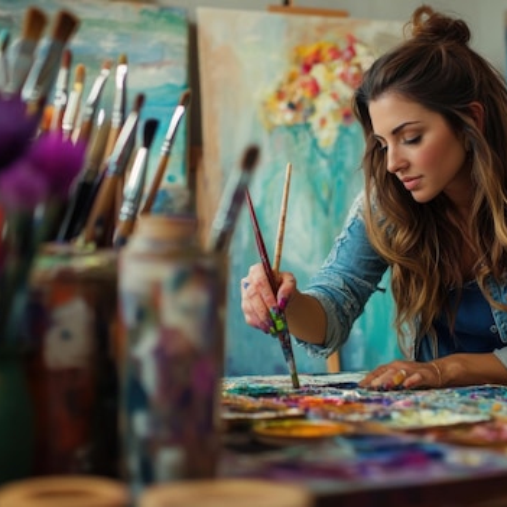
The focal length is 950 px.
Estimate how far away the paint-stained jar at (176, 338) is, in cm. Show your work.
Edges: (169, 216), (169, 481)
True size ≈ 21.2 cm
Size in pixels = 481 − 216 = 265 px
Depth = focal length × true size / size in pixels = 950 × 21.2 / 265 = 76.0 cm
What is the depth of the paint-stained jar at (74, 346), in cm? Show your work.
Edges: (74, 245), (72, 473)
True size ≈ 20.4 cm
Size in pixels = √((74 − 72)² + (473 − 245)²) = 228 px
Depth = focal length × true size / size in pixels = 950 × 20.4 / 228 = 85.0 cm
